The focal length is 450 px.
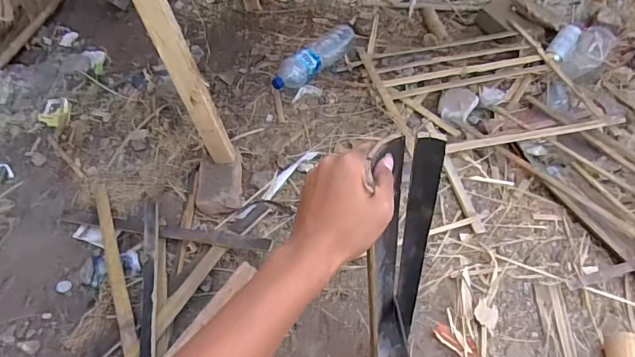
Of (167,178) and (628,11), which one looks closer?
(167,178)

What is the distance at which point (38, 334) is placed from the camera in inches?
32.61

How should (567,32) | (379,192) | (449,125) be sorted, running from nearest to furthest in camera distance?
(379,192) → (449,125) → (567,32)

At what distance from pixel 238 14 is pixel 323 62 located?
0.47m

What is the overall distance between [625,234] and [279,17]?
1191 mm

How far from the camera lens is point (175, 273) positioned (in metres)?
0.90

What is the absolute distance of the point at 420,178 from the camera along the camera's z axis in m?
0.46

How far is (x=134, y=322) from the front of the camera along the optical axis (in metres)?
0.81

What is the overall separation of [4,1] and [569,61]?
5.228ft

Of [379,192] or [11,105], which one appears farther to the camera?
[11,105]

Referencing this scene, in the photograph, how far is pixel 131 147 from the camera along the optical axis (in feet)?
3.76

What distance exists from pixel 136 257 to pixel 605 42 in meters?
1.31

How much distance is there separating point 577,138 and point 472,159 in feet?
0.85

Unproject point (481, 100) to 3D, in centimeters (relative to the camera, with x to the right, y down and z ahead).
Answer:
(43.5, -20.7, 120.0)

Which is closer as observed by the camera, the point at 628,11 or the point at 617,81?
the point at 617,81

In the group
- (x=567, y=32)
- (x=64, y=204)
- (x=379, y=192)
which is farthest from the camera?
(x=567, y=32)

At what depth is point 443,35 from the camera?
4.639ft

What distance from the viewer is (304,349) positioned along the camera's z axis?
0.80m

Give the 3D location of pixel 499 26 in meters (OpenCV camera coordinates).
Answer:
(0.538, -0.448, 1.336)

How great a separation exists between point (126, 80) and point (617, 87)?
4.398 ft

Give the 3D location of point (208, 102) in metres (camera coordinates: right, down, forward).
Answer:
(-0.225, -0.158, 0.933)

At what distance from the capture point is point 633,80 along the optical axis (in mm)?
1220

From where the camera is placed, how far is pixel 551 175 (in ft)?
3.28
